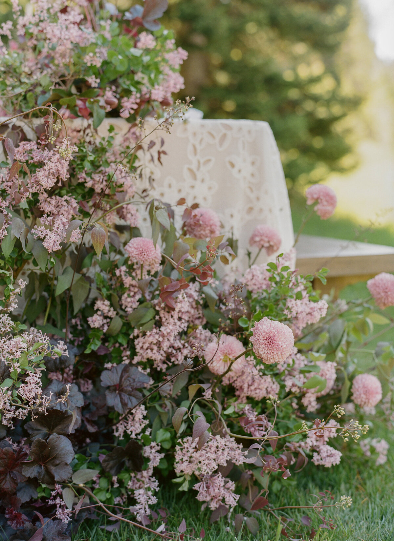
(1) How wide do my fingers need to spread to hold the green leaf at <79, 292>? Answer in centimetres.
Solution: 2.9cm
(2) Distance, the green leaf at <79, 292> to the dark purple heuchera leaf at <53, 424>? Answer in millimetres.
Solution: 233mm
